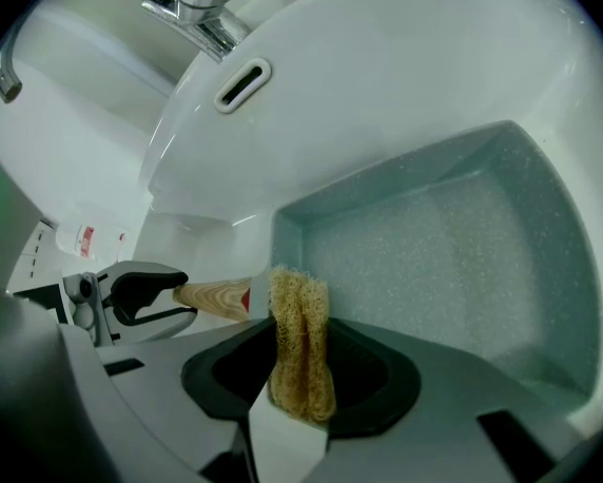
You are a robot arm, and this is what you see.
Range to the pan at pixel (439, 248)? Tell me briefly.

Around 8.7 centimeters.

Which is closer to the camera if you compare point (333, 336) and point (193, 295)? Tell me briefly.

Point (333, 336) sits closer.

Can you measure point (426, 224) to the pan at pixel (439, 248)? Tell me briefly.

Straight line: 1.9 centimeters.

